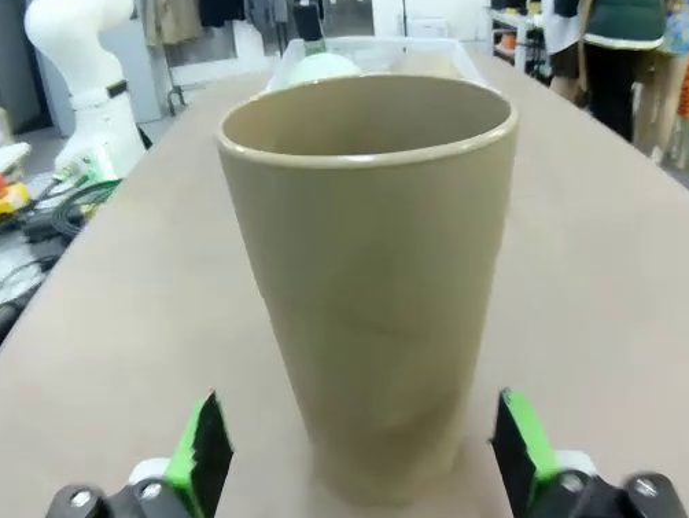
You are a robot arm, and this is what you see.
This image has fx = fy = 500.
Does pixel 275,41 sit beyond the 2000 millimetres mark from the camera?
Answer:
Yep
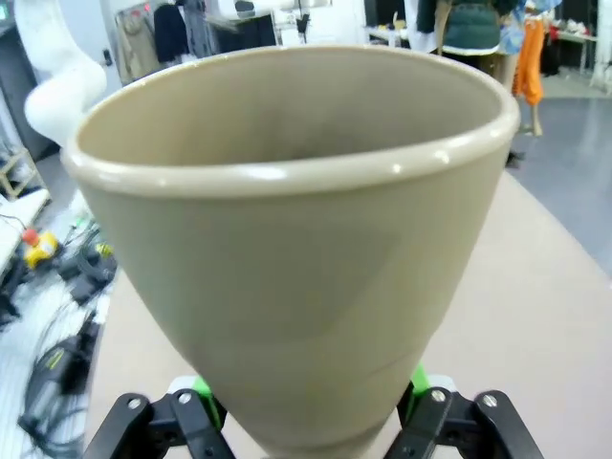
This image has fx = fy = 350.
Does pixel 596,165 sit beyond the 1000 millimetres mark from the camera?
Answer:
Yep
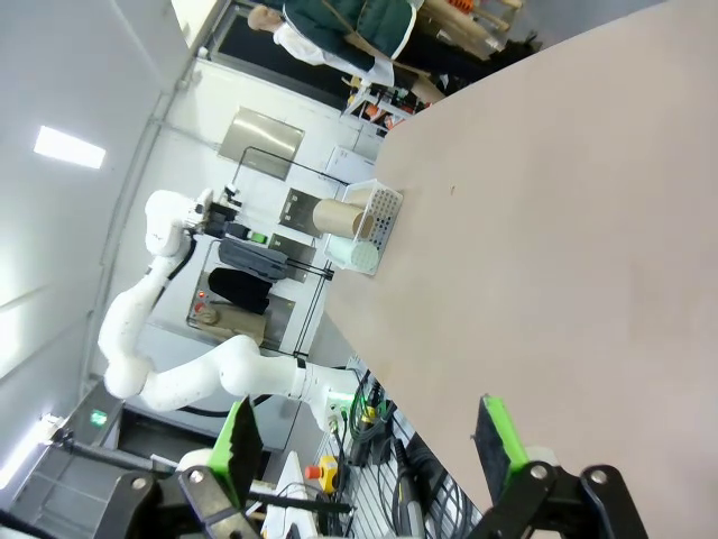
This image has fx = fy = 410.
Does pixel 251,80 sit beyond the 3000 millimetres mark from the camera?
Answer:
Yep
